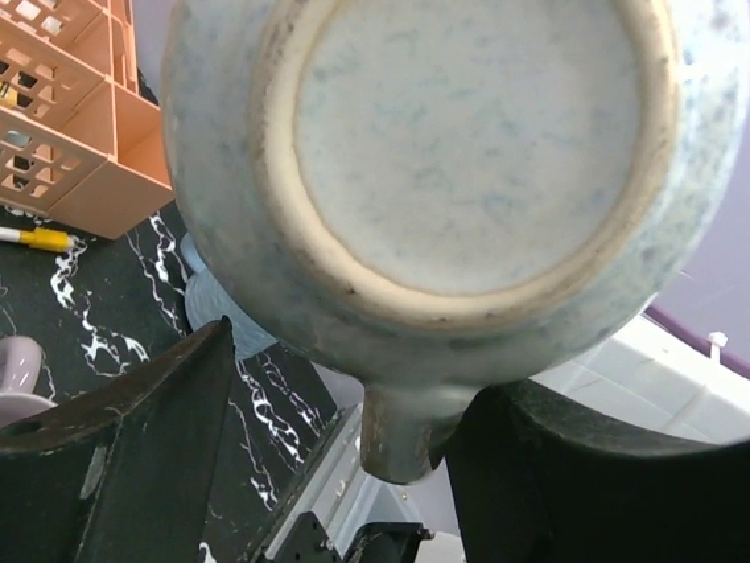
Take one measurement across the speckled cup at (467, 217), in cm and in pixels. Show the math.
True size: about 7.7 cm
Opposite edges: (184, 217), (712, 217)
Size in the image = 712 - 184 = 528 px
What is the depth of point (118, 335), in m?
0.420
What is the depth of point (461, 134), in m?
0.065
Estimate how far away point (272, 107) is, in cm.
6.4
